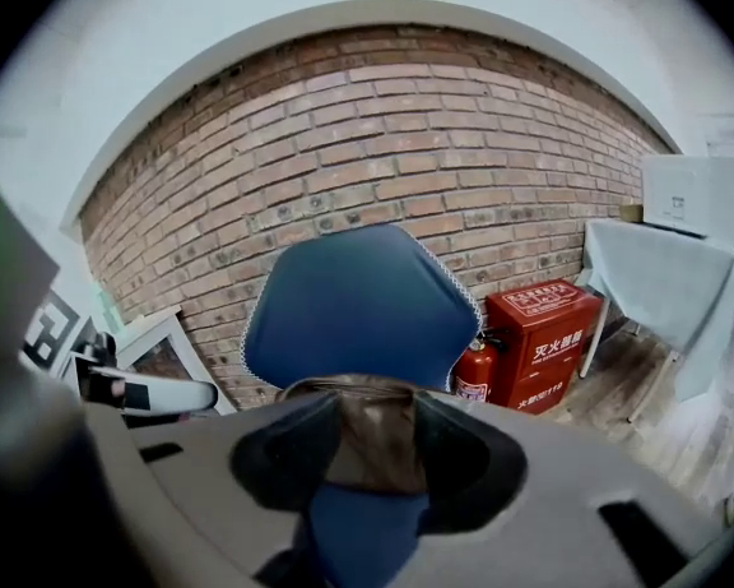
Question: Where along the depth axis is the box near (x=547, y=341), counting from the camera (centimetres)? Leave out the unit.
Answer: 42.1

Question: How far away from the viewer does the point at (x=419, y=138) sit (centimetres)? Leave out the unit.
Answer: 42.9

Question: Please tell me the depth of the extinguisher as seen from the camera. [centimetres] Leave out the unit.
Answer: 51.3

